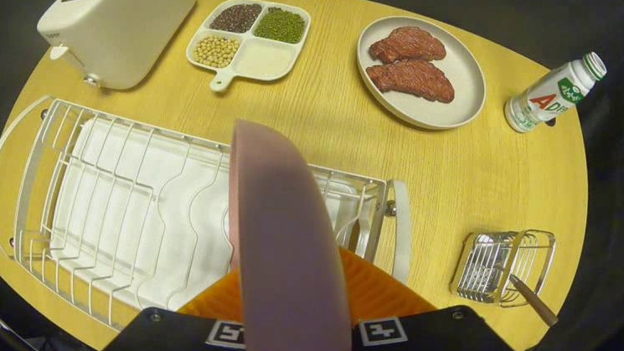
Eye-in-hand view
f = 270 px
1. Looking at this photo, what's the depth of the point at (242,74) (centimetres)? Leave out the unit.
30.9
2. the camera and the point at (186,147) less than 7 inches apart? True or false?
false
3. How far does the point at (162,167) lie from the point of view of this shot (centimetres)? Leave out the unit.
27.7
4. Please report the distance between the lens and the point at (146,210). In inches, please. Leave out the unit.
10.4
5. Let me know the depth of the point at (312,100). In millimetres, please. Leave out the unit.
322
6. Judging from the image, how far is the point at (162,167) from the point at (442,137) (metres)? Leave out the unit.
0.343
